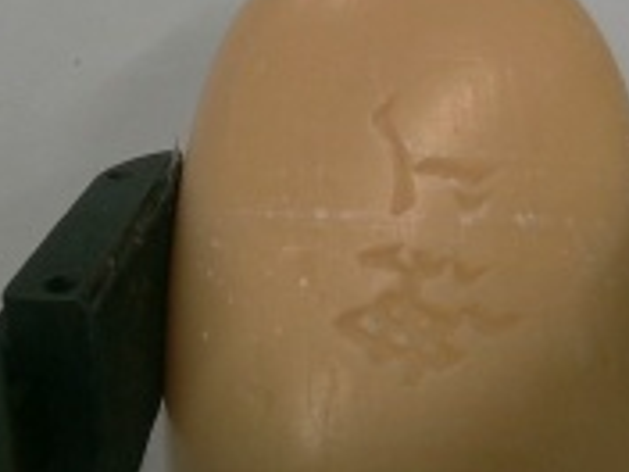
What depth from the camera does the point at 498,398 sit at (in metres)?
0.074

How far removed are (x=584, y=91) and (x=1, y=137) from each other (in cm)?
10.3

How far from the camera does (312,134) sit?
0.274 feet

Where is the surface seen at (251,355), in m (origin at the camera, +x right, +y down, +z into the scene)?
(-0.006, 0.012, 0.078)

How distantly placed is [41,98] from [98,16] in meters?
0.020

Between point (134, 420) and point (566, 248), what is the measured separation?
0.155 ft

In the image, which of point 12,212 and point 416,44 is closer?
point 416,44

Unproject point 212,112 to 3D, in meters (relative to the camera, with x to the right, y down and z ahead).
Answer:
(-0.012, -0.015, 0.091)

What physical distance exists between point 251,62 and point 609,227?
0.145 feet

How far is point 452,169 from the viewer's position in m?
0.080

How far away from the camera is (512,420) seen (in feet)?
0.243

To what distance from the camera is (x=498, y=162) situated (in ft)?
0.266

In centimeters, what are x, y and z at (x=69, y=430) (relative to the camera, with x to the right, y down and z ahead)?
(-2.2, 1.7, 7.2)

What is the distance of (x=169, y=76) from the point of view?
0.475ft

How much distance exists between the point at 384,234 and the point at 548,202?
18 mm

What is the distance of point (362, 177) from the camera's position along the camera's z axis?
0.265 feet

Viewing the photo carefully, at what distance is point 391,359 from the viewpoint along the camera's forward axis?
0.075 meters

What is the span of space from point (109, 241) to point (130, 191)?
1.3 centimetres

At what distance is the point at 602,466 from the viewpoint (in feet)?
0.253

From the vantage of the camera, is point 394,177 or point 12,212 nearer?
point 394,177
